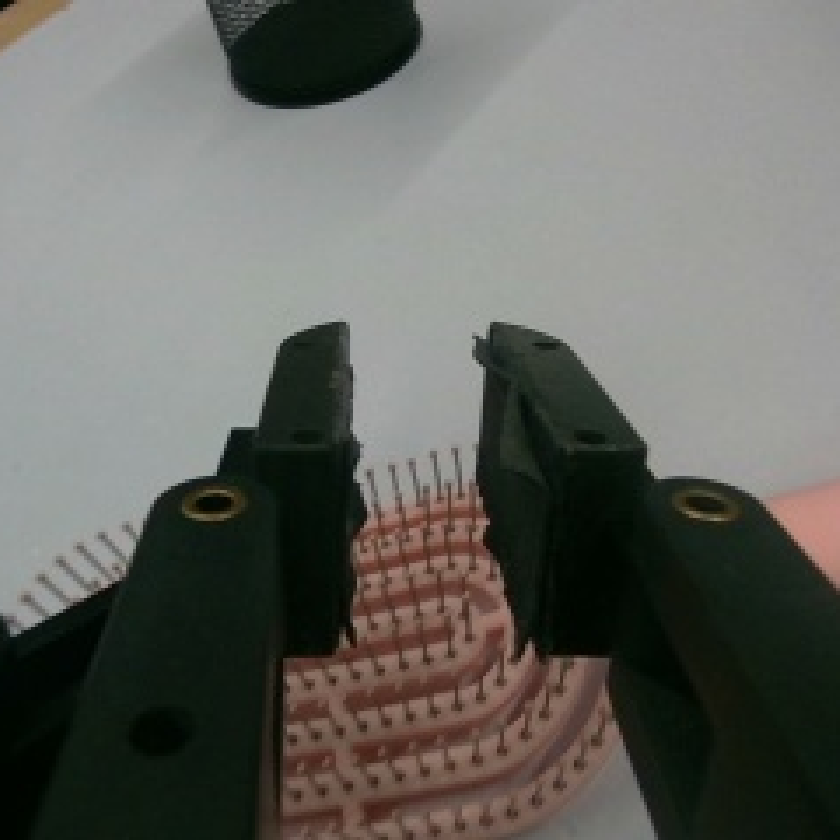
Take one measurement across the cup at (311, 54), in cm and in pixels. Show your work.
True size: about 7.7 cm
Edge pixels: (225, 54), (411, 54)
Apparent size = 411 - 225 = 186 px
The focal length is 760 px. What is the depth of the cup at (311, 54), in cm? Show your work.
Depth = focal length * true size / apparent size = 760 * 7.7 / 186 = 31.5 cm
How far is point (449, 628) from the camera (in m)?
0.157
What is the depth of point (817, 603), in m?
0.061
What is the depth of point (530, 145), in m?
0.262
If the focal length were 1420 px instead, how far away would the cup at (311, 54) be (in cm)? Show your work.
Depth = focal length * true size / apparent size = 1420 * 7.7 / 186 = 58.8 cm
